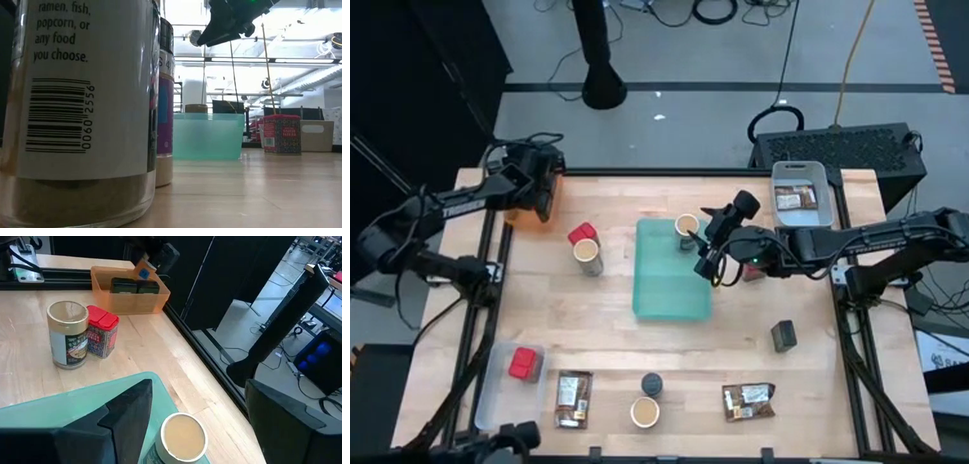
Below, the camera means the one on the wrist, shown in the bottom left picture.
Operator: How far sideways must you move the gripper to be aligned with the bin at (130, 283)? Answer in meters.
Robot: About 0.127 m to the left, I think.
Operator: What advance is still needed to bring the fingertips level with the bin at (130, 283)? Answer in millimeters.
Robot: It's 415 mm.
